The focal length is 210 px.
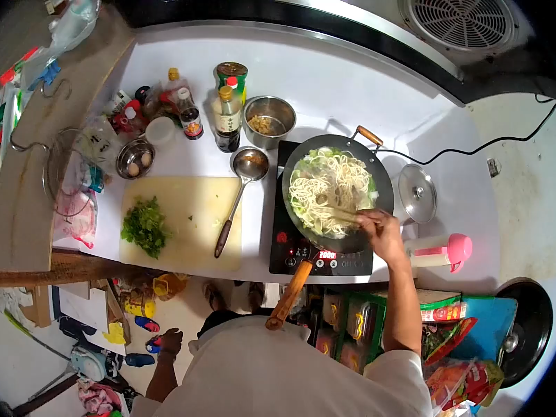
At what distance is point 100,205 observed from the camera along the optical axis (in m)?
0.57

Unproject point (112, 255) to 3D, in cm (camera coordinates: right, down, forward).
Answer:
(-55.9, 16.1, 55.2)

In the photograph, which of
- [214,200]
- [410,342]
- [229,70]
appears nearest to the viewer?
[410,342]

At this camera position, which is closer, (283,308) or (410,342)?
(410,342)

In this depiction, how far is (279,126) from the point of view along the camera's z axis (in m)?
0.77

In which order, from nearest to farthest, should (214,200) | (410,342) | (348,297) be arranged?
(410,342) → (214,200) → (348,297)

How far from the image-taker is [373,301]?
26.16 inches

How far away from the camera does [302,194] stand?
0.59 meters

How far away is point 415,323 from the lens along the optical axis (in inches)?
12.58

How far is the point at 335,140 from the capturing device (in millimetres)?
614

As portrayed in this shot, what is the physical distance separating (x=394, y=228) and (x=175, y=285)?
1231 mm

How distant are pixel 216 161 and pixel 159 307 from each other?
3.750 ft

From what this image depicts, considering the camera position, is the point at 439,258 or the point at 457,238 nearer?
the point at 457,238

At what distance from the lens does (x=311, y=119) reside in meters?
0.79

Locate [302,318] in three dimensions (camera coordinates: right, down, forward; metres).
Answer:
(0.158, 0.672, 1.184)

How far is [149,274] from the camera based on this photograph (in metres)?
1.01

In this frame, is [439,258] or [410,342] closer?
[410,342]

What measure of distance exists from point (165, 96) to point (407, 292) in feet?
2.94

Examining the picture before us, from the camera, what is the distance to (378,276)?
2.304ft

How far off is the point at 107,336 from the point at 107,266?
0.68 m

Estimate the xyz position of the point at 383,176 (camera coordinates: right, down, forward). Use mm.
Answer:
(329, -98, 601)

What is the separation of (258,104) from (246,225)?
397 millimetres

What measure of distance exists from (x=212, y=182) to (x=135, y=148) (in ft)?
1.07
